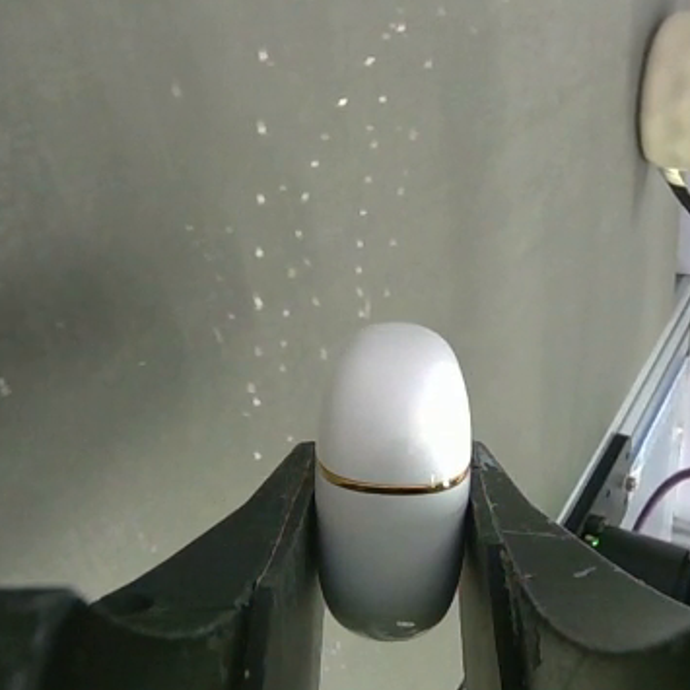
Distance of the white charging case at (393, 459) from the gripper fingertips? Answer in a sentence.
The distance separating the white charging case at (393, 459) from the fingertips is 1.9 in.
